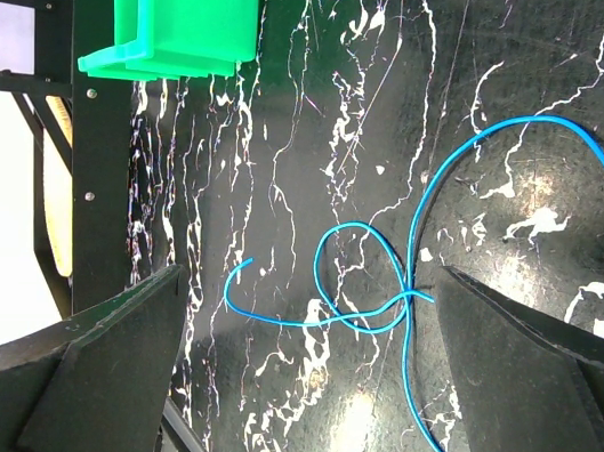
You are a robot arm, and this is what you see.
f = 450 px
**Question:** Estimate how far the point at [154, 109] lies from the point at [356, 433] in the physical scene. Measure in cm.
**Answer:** 34.0 centimeters

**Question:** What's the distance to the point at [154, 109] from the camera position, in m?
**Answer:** 0.434 meters

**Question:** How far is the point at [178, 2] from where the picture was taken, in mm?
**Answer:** 249 millimeters

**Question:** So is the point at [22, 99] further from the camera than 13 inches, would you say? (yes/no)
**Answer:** yes

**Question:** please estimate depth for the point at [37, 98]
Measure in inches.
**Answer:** 15.1 inches

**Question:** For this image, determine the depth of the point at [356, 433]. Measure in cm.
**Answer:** 25.3 centimeters

